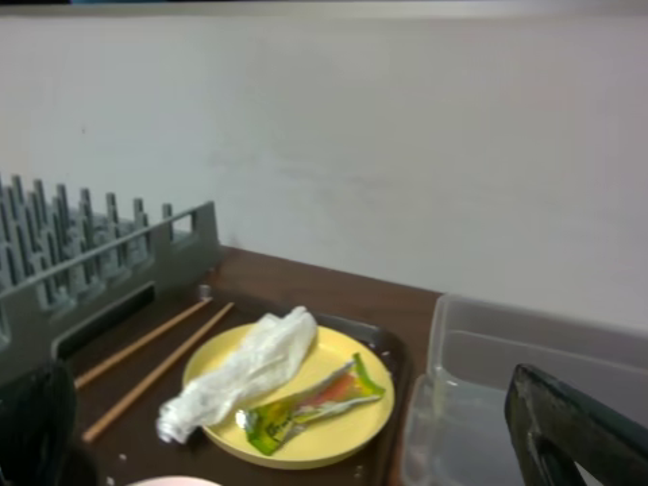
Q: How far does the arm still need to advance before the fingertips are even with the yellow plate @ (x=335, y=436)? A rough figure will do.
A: 18 cm
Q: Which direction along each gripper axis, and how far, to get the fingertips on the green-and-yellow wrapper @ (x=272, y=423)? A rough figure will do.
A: 1 cm to the left / 20 cm down / 18 cm forward
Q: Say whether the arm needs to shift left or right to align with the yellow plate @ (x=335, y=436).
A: right
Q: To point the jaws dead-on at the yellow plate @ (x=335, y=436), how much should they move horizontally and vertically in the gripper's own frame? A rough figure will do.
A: 4 cm to the right / 22 cm down
